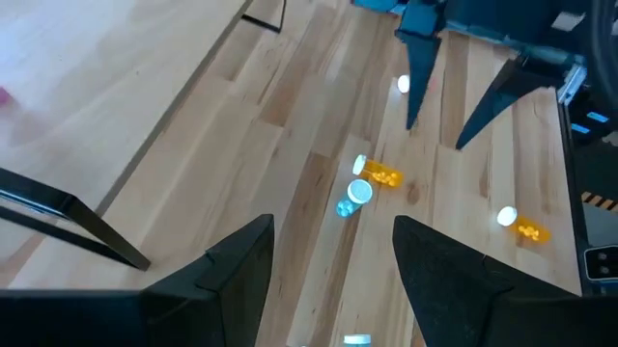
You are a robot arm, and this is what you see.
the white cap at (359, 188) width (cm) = 2.8
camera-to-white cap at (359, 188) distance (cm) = 34.8
